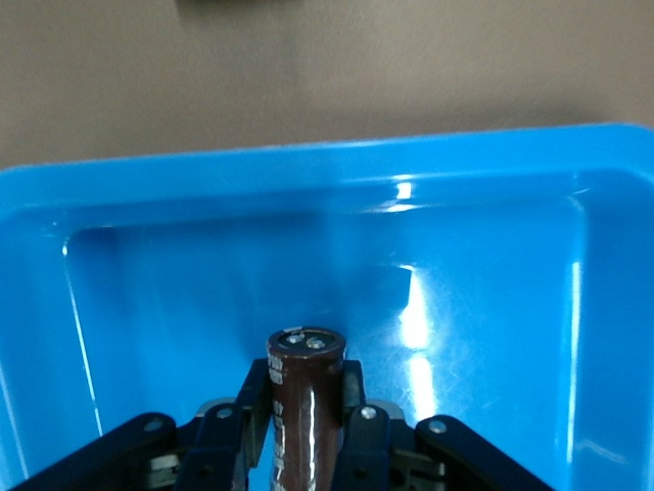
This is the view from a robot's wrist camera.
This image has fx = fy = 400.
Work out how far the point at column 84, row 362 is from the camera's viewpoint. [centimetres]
~16.8 centimetres
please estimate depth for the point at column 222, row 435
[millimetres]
~107 millimetres
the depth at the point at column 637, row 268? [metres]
~0.145 metres
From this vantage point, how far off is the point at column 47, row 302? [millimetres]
~155 millimetres
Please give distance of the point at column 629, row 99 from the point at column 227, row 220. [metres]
~0.165 metres
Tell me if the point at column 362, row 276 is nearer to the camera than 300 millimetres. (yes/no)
Yes
